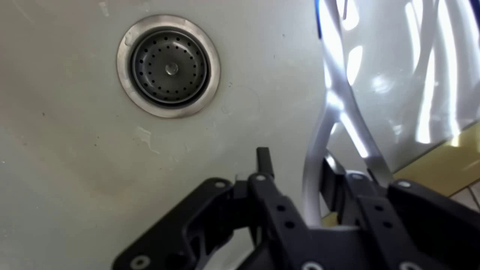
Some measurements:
**Question:** Jaw opening for the drain near 167,57 in millimetres? Digits only.
**Answer:** 110

**Question:** Checking: how far is the drain near 167,57 from my camera right now in millimetres? Digits only.
**Answer:** 302

